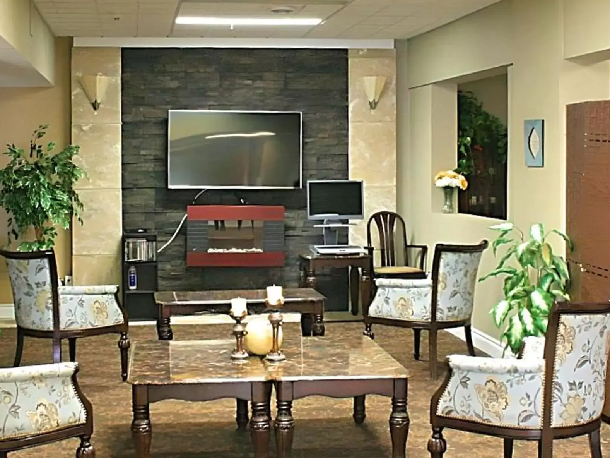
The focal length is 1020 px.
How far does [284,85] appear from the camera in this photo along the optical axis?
10.3m

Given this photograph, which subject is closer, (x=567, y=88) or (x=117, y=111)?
(x=567, y=88)

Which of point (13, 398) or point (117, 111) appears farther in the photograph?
point (117, 111)

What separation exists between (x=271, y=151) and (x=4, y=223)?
2747mm

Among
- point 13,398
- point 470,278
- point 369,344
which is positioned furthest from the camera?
point 470,278

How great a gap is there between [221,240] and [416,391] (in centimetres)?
363

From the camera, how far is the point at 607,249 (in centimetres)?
601

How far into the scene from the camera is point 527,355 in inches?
190

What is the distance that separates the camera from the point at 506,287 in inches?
260

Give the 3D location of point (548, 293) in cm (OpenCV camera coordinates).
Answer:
(149, 39, 629)

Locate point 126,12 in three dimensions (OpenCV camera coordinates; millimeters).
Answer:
(-1452, -1760, 8202)

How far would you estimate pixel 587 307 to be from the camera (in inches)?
178

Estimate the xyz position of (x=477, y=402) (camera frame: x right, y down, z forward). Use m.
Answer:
(0.79, 0.79, 4.67)

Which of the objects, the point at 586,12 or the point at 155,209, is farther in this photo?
the point at 155,209

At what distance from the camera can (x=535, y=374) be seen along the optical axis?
15.1 feet

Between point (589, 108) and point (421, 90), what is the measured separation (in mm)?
3756

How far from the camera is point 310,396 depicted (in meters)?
5.64

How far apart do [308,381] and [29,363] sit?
11.7 feet

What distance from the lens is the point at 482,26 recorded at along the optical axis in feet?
27.1

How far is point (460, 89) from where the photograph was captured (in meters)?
10.5

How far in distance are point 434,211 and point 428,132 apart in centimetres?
75

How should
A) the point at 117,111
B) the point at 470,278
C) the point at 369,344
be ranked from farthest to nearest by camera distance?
the point at 117,111
the point at 470,278
the point at 369,344

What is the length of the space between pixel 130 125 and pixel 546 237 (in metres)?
4.80
